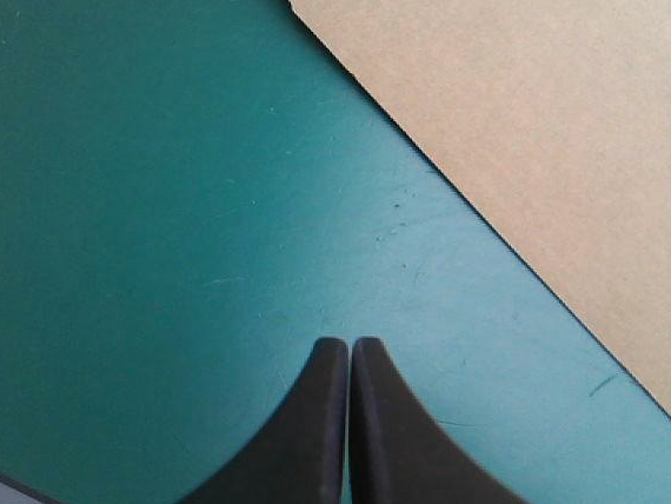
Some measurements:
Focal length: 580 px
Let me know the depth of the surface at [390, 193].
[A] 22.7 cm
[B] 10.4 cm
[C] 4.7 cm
A

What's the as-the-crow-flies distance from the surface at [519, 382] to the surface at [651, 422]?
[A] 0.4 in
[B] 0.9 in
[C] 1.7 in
C

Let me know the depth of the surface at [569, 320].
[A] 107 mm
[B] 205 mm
B

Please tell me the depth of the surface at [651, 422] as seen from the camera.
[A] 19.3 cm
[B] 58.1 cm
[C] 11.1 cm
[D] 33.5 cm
A

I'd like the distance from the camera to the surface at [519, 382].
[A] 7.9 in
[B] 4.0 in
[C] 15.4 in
A

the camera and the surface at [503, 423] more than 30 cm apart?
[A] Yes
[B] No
B

